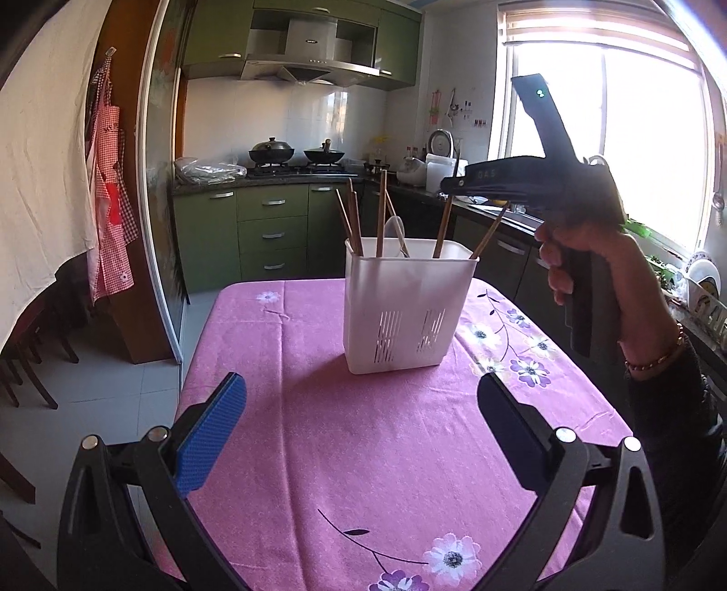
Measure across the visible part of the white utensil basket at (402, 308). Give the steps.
Physical size: about 16.1 cm
Opposite edges: (408, 368), (412, 239)
Size in pixels = sqrt((412 - 408)^2 + (368 - 239)^2) = 129 px
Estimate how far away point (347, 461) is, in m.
0.234
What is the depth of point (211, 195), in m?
1.405
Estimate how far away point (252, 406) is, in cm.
27.7
